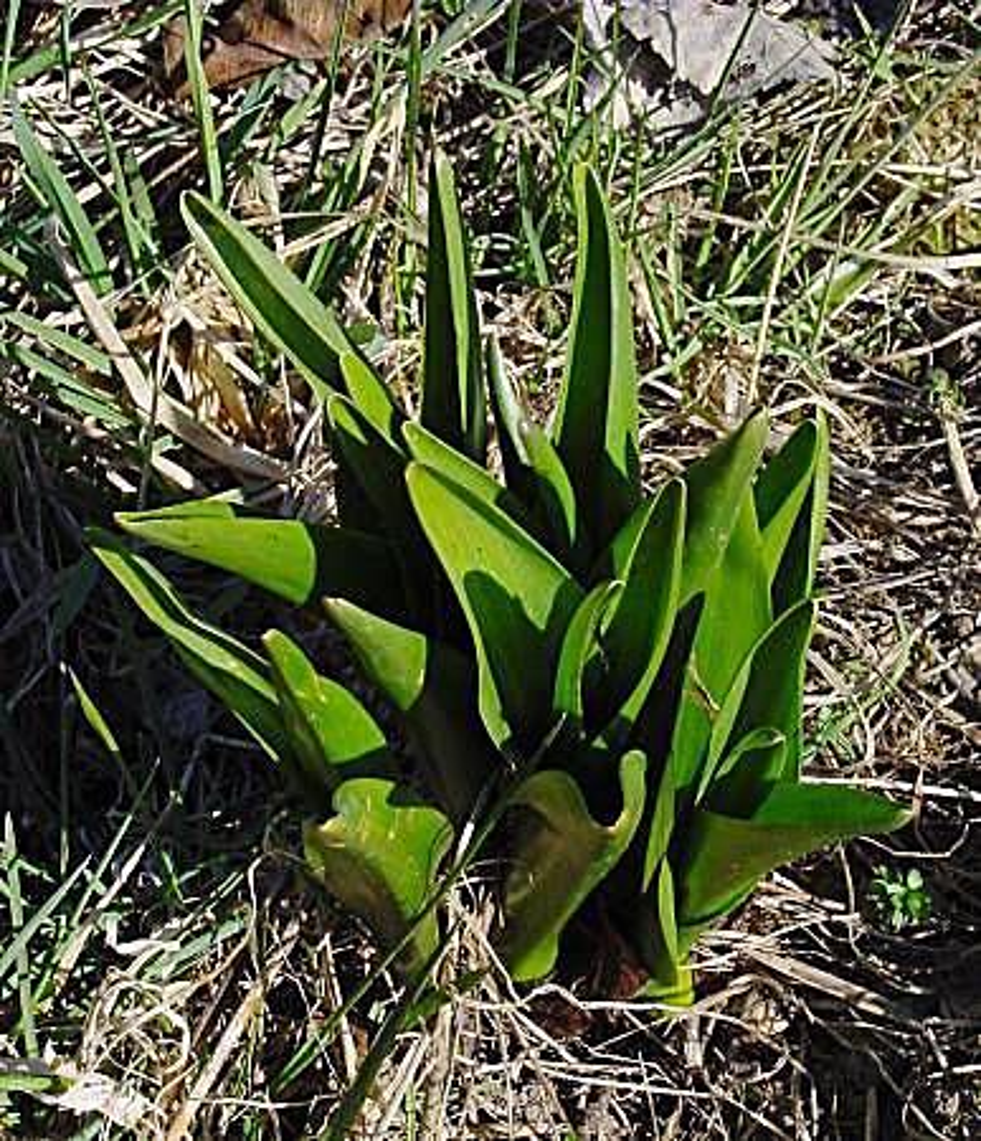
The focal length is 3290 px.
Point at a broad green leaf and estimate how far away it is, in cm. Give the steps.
Pixel: (599, 376)
Edges: (584, 168), (599, 548)
Apparent size = √((599 − 584)² + (548 − 168)²) = 380 px
Physical size ≈ 10.0 cm
Depth = focal length × physical size ÷ apparent size = 3290 × 10.0 ÷ 380 = 86.6 cm
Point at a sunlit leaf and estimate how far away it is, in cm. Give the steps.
Pixel: (275, 551)
Edges: (117, 513), (396, 581)
Apparent size = √((396 − 117)² + (581 − 513)²) = 287 px
Physical size ≈ 7.4 cm
Depth = focal length × physical size ÷ apparent size = 3290 × 7.4 ÷ 287 = 84.8 cm
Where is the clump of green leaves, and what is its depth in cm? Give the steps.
Pixel: (520, 625)
Edges: (201, 199), (726, 914)
Apparent size = √((726 − 201)² + (914 − 199)²) = 887 px
Physical size ≈ 23.1 cm
Depth = focal length × physical size ÷ apparent size = 3290 × 23.1 ÷ 887 = 85.7 cm
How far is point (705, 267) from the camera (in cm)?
113.4
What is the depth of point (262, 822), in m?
1.007
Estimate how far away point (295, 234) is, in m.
1.115
